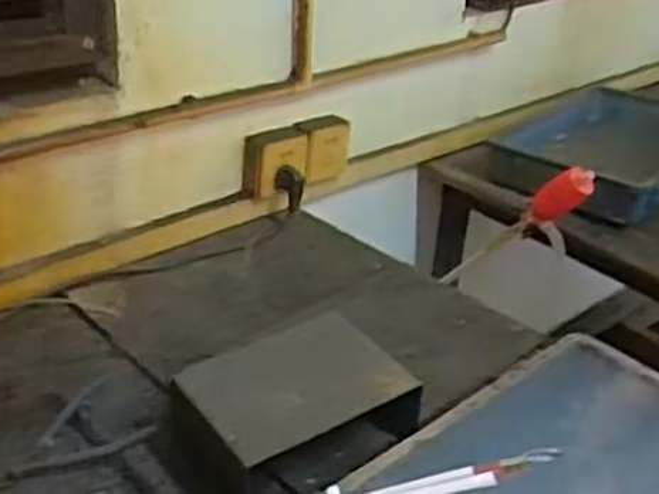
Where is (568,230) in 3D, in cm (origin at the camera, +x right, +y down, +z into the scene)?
(42.0, -2.9, 152.1)

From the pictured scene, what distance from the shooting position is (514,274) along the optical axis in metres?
1.545

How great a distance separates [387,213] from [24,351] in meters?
0.839

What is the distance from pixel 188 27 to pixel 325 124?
0.960ft

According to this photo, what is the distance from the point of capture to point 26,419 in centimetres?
87.9

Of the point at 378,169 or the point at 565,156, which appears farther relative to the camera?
the point at 565,156

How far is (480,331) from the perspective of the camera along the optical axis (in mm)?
1127

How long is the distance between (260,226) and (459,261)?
1.785 ft

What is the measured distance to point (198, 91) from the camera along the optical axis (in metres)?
1.197

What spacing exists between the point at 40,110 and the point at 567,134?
121.3 centimetres

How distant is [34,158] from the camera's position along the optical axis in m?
1.058

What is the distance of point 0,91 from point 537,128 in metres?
1.116

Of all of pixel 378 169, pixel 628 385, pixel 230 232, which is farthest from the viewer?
pixel 378 169

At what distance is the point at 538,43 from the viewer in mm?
1670

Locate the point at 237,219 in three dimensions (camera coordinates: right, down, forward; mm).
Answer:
(-140, -42, 1320)

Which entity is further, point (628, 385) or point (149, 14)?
point (149, 14)

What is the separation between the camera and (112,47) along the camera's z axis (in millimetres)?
1074

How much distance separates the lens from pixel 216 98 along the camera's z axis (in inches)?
48.37

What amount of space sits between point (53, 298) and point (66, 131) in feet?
0.726

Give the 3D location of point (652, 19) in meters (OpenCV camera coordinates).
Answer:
(0.770, -0.543, 2.067)

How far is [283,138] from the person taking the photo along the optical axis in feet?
4.316

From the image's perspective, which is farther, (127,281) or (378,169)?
(378,169)

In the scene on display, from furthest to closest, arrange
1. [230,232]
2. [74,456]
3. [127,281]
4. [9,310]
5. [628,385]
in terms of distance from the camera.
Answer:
[230,232] > [127,281] > [9,310] > [628,385] > [74,456]
